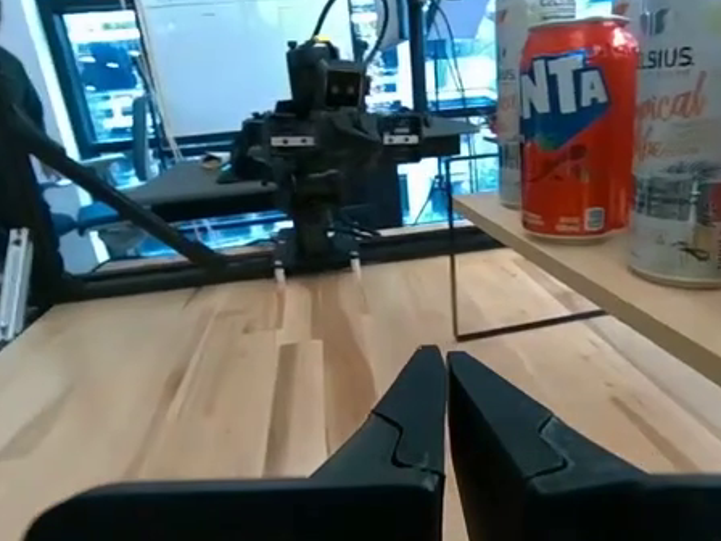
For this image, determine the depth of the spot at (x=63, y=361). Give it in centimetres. around 57.9 cm
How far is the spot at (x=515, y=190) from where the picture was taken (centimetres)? around 39.0 cm
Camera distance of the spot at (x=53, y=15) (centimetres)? around 338.4 cm
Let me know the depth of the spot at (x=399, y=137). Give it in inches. around 24.2 in
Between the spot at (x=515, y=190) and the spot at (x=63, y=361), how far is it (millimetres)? around 498 mm
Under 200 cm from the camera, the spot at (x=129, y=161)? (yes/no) no
